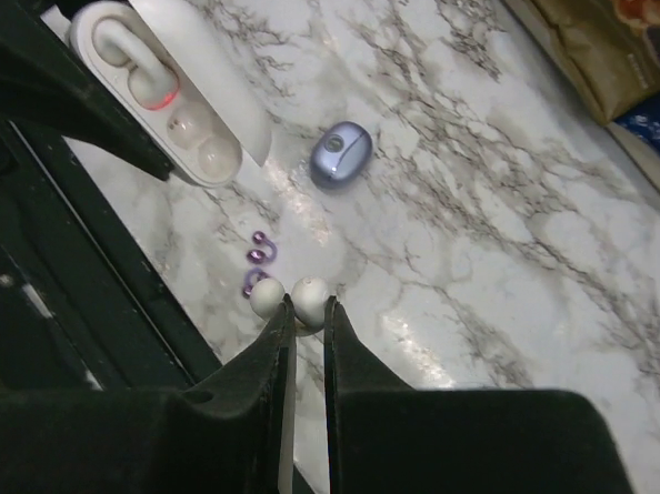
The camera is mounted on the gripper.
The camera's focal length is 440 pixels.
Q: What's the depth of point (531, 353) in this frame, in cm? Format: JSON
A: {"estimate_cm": 40.0}
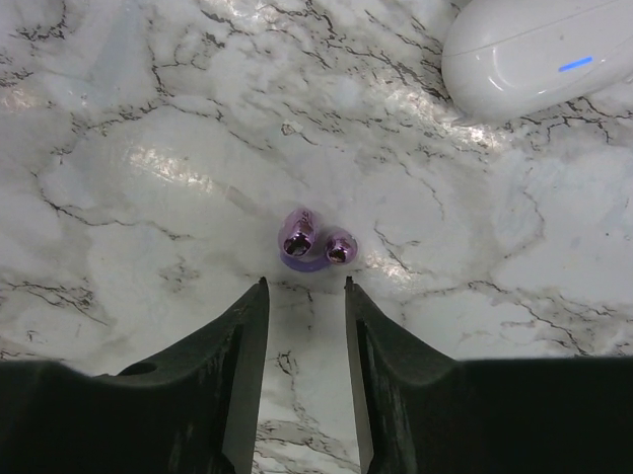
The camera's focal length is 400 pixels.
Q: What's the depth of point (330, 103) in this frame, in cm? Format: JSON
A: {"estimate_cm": 14.0}
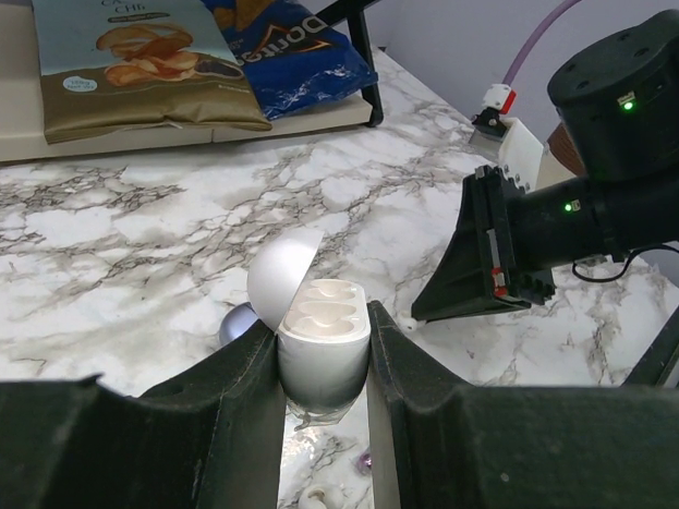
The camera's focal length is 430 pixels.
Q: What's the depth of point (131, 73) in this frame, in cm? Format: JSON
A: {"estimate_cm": 41.3}
